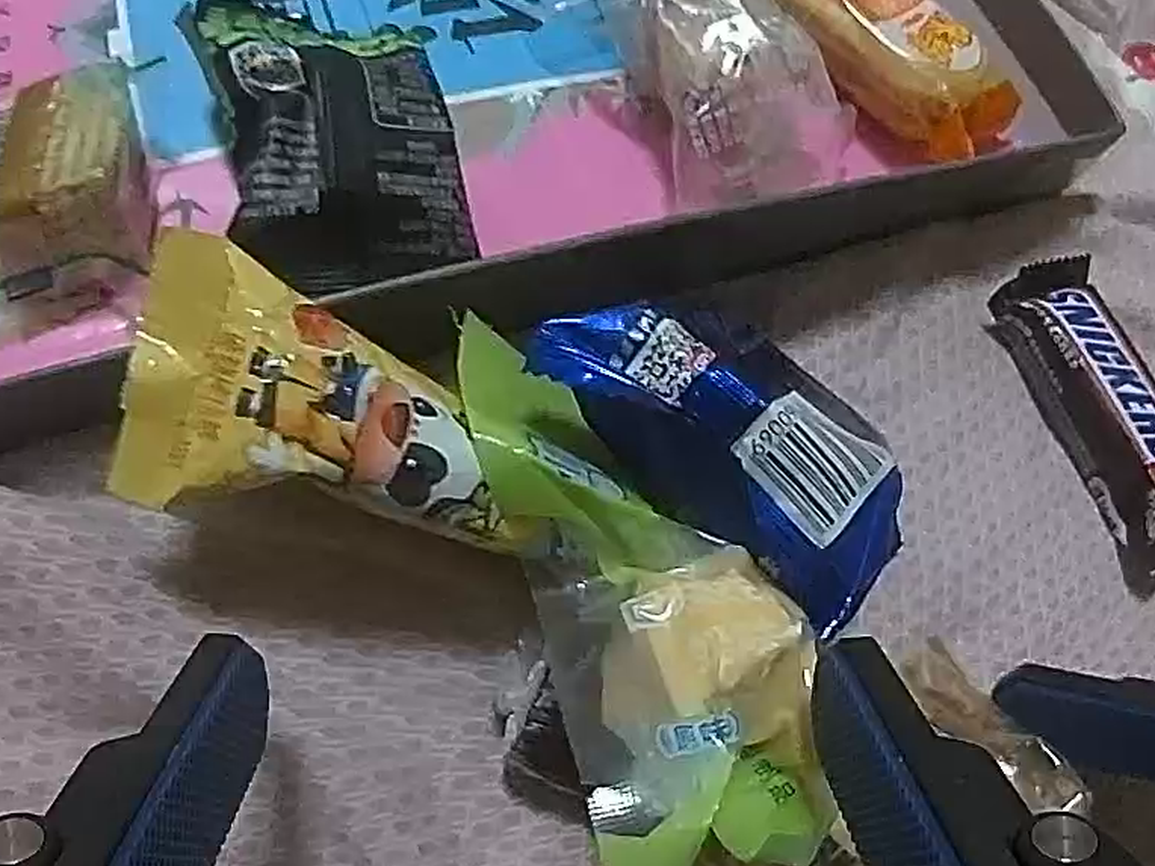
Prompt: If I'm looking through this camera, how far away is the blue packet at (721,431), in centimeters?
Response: Somewhere near 13.8 cm.

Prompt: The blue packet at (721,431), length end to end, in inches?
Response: 2.4 in.

